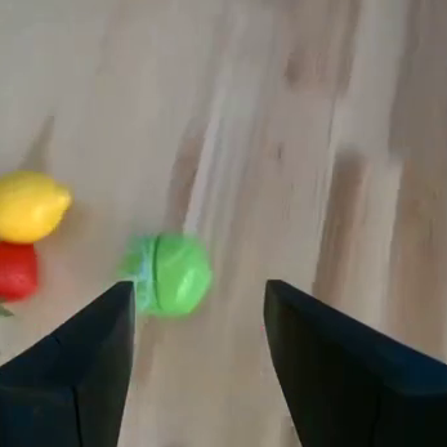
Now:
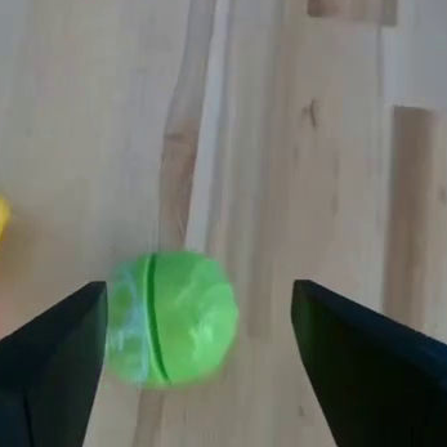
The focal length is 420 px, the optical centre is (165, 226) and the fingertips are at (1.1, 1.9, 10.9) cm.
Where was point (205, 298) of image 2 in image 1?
[188, 262]
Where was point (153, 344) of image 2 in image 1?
[154, 288]
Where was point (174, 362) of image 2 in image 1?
[166, 299]
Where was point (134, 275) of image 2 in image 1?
[146, 243]
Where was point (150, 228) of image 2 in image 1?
[160, 216]
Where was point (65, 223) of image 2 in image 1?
[105, 207]
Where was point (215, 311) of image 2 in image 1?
[195, 270]
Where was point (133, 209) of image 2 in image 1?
[150, 202]
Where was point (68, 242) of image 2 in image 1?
[106, 220]
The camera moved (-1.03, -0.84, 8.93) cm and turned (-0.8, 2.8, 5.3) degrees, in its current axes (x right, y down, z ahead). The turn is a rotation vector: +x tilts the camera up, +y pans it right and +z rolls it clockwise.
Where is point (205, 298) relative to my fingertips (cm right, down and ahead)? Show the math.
Same point in image 1: (188, 262)
Lens distortion: small
With the camera's turn undone = (188, 262) rotated by (0.8, -2.8, -5.3) degrees = (170, 255)
Disparity in y = 255 - 298 = -43 px
Pixels from centre = 255 - 226 = 29 px
Depth = (focal length * move down - pixels from centre * move ahead) / disparity = (420 * (-0.84) - 29 * 8.93) / (-43) = (-352.8 - 258.97) / (-43) = -611.77 / (-43) = 14.2 cm
Right of the camera = (x - centre x) * depth / focal length = (205 - 165) * 14.2 / 420 = 1.4 cm
Down from the camera = (y - centre y) * depth / focal length = (298 - 226) * 14.2 / 420 = 2.4 cm
Offset = (right, down, depth) - fingertips = (1.4, 2.4, 14.2) - (1.1, 1.9, 10.9) = (0.3, 0.5, 3.3) cm
Between the fingers? no
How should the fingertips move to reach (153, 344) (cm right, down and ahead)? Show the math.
Same point in image 1: (154, 288)
Lens distortion: small
With the camera's turn undone = (154, 288) rotated by (0.8, -2.8, -5.3) degrees = (139, 284)
Disparity in y = 284 - 344 = -60 px
Pixels from centre = 284 - 226 = 58 px
Depth = (focal length * move down - pixels from centre * move ahead) / disparity = (420 * (-0.84) - 58 * 8.93) / (-60) = (-352.8 - 517.94) / (-60) = -870.74 / (-60) = 14.5 cm
Right of the camera = (x - centre x) * depth / focal length = (153 - 165) * 14.5 / 420 = -0.4 cm
Down from the camera = (y - centre y) * depth / focal length = (344 - 226) * 14.5 / 420 = 4.1 cm
Offset = (right, down, depth) - fingertips = (-0.4, 4.1, 14.5) - (1.1, 1.9, 10.9) = (-1.5, 2.2, 3.6) cm
Between the fingers? no
